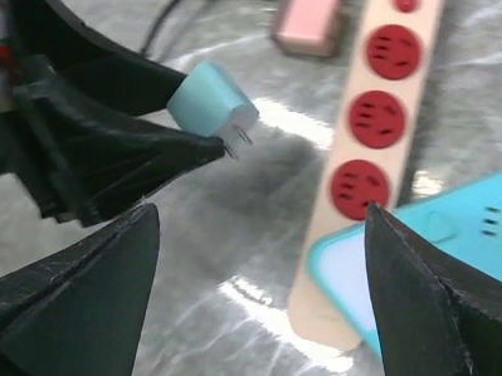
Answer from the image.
A point further along the ray from the plug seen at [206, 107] past the cream power strip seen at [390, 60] lies on which side of the cream power strip, right or left?
Answer:
right
If a sideways scanning beam hits the plug after the cream power strip, is it travelling toward the right or left?
Answer:
left
